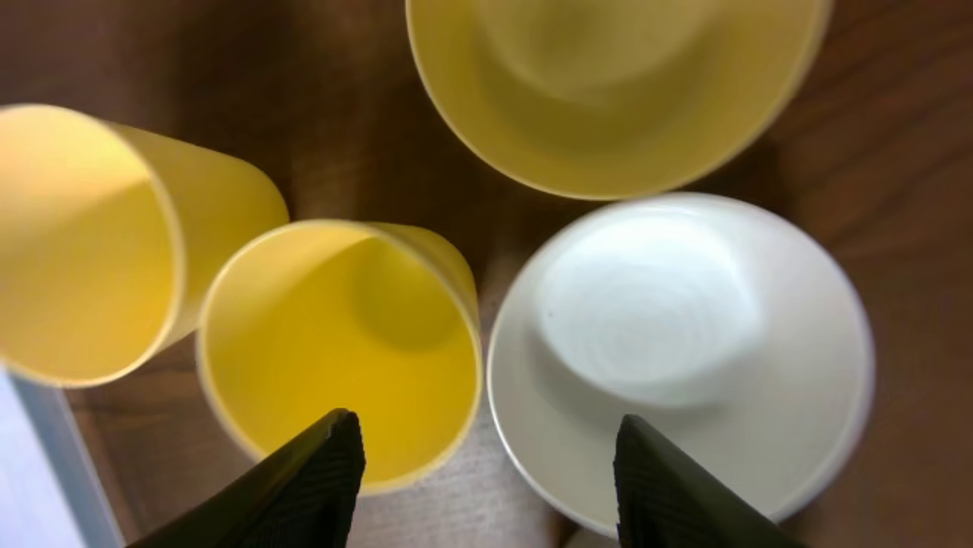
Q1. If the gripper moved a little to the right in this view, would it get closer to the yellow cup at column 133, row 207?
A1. no

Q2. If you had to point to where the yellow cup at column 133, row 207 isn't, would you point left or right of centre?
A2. right

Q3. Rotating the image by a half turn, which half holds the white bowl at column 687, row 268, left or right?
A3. left

